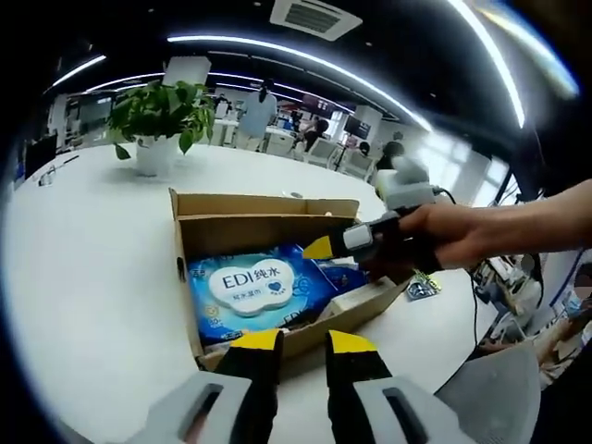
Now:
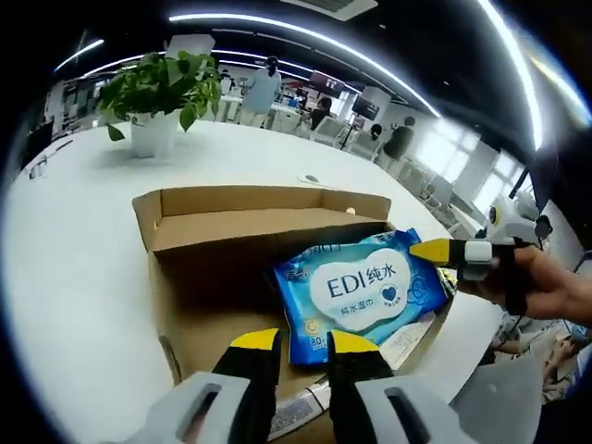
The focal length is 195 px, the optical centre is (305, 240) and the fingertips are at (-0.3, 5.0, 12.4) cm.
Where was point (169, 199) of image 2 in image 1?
[183, 201]
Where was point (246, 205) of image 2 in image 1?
[245, 210]
